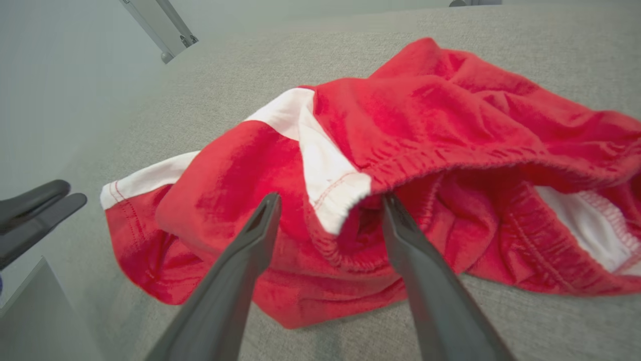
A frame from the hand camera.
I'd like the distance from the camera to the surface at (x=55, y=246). 27.2cm
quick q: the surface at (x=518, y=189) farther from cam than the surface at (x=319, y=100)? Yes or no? no
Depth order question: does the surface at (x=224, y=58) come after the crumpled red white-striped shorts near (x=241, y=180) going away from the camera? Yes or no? yes
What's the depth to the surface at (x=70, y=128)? 74.6cm
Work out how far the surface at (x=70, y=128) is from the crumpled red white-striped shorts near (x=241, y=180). 97.9cm
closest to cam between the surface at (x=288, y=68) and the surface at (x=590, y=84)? the surface at (x=590, y=84)
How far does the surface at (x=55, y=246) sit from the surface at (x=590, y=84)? 53.0cm
